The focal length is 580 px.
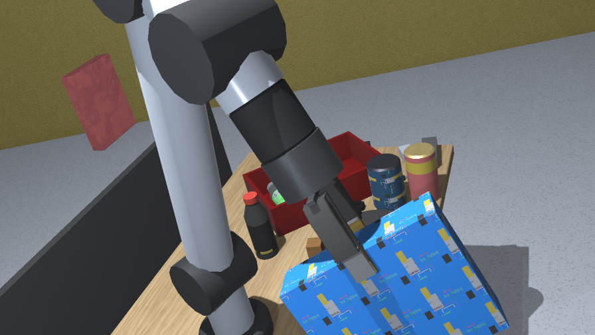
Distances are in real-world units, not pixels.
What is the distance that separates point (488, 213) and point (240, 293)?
146.5 cm

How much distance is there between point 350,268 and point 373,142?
2.290 meters

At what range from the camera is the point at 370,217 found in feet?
4.105

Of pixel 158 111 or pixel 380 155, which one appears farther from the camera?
pixel 380 155

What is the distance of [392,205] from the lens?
1260mm

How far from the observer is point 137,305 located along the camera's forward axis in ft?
3.902

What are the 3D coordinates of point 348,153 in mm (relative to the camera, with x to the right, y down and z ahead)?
(135, -37, 1507)

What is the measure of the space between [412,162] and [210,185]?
0.538 metres

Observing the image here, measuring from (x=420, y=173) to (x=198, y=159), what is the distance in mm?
590

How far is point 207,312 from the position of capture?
93.6 centimetres

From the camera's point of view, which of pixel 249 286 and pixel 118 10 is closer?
pixel 118 10

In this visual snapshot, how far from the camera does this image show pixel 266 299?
1.115 meters

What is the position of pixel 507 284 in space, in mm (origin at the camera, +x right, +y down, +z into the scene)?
(674, 375, 1855)

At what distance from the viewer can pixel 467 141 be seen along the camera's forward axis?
2.682 meters

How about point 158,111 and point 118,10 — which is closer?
point 118,10

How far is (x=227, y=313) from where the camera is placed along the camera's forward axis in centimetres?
97.0

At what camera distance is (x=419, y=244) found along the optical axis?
62.1cm
